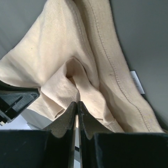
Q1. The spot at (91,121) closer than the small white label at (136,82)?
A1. Yes.

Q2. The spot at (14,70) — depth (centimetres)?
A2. ~35.3 cm.

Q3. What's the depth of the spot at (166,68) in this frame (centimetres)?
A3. ~12.0 cm.

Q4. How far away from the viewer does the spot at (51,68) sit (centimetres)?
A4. ~23.2 cm.

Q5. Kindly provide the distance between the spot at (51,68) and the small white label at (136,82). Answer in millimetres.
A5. ~142 mm.

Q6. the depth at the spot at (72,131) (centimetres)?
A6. ~7.5 cm.

